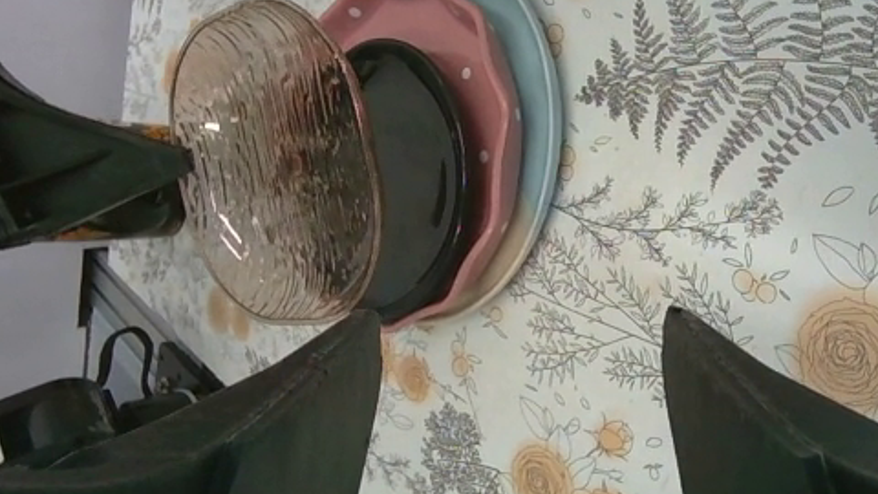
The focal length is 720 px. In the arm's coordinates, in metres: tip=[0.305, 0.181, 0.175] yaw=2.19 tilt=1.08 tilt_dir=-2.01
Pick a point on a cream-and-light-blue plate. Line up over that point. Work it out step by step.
Cream-and-light-blue plate: pixel (536, 26)
Where the gripper would land: (813, 287)
Gap right in the image ≈ -0.125 m
Gap up in the image ≈ 0.118 m
Image right, in the arm's axes = (cos(yaw), sin(yaw)) = (cos(2.19), sin(2.19)) = (-0.580, 0.814)
Image up, in the arm's axes = (-sin(yaw), cos(yaw)) = (-0.814, -0.580)
Move = gap right × image right + gap up × image up = -0.125 × (-0.580, 0.814) + 0.118 × (-0.814, -0.580) = (-0.024, -0.170) m
New position = tip + move = (0.305, 0.181) + (-0.024, -0.170) = (0.281, 0.011) m
Distance to move = √((-0.024)² + (-0.170)²) = 0.172 m
Lined up to begin with (within 0.02 m)? 0.172 ≥ 0.02, so no
